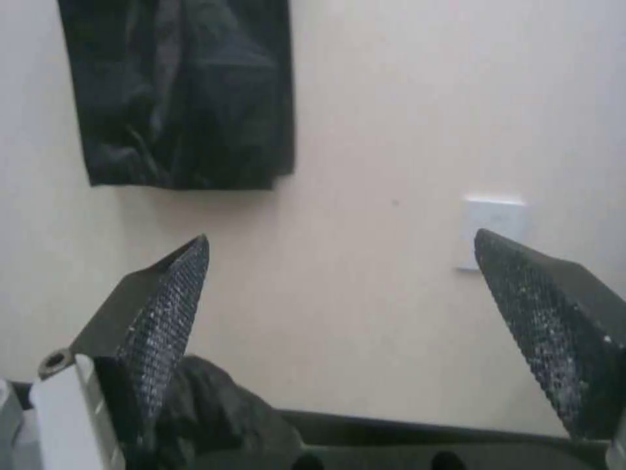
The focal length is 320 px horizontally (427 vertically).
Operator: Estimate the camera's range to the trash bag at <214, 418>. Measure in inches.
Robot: The depth is 13.7 inches.
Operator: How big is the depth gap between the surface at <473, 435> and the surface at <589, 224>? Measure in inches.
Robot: About 4.7 inches further away.
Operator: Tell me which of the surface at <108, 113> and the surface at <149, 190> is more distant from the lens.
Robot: It would be the surface at <149, 190>.
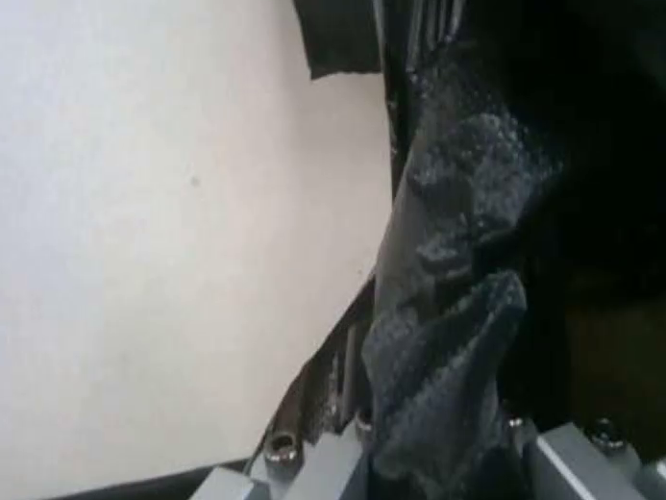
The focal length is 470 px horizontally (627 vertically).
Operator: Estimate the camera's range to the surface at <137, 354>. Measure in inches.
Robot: The depth is 19.6 inches.
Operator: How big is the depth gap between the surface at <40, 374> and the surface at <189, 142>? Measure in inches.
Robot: About 4.0 inches further away.
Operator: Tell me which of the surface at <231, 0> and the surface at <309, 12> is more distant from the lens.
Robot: It would be the surface at <231, 0>.
